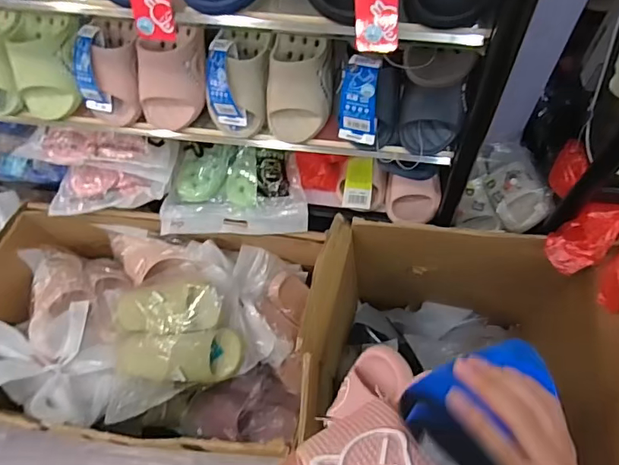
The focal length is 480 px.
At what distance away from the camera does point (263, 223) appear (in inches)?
39.44

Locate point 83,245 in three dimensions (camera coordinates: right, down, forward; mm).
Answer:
(-538, 26, 1222)

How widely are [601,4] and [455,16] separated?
0.44 m

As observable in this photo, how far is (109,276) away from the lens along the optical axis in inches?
47.07

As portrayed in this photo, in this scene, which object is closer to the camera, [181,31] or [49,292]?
[181,31]

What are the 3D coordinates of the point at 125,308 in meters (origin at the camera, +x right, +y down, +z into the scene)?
(-0.403, 0.166, 1.127)

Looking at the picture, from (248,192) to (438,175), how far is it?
0.39 m

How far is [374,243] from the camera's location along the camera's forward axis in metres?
1.14

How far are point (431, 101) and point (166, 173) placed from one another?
555 mm

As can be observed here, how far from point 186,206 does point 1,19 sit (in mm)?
442

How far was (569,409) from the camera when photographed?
976 millimetres

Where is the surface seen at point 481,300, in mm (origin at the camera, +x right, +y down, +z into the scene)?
(412, 160, 1110)

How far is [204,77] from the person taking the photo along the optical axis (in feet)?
2.56

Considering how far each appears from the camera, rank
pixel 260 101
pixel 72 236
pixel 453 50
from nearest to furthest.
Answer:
pixel 453 50
pixel 260 101
pixel 72 236

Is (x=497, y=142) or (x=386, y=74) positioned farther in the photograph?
(x=497, y=142)

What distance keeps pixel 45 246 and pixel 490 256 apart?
3.257 ft

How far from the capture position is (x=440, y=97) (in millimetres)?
692

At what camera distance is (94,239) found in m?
1.23

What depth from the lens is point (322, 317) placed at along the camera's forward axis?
81.3cm

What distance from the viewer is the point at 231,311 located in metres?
1.04

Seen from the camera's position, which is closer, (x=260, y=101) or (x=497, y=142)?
(x=260, y=101)

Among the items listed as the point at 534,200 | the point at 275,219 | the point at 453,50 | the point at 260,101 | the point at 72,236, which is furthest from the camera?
the point at 72,236

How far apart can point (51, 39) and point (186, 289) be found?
1.708ft
